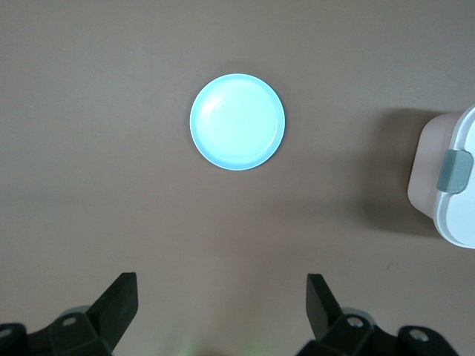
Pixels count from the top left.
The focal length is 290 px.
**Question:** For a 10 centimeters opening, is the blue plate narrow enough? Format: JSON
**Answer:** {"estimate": false}

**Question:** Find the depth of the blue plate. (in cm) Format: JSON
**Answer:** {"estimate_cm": 57.0}

